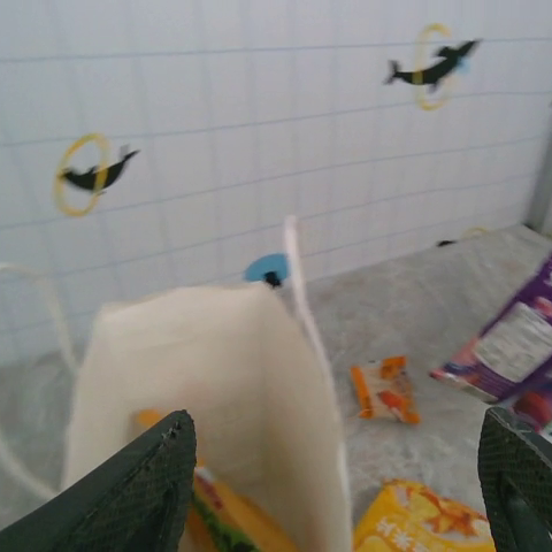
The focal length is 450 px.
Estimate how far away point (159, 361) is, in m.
0.345
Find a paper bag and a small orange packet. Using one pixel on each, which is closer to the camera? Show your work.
Paper bag: pixel (230, 381), depth ≈ 38.5 cm
Small orange packet: pixel (384, 390), depth ≈ 56.6 cm
Compare the depths: 38.5 < 56.6
Closer: paper bag
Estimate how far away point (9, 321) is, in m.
0.603
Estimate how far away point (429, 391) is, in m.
0.597
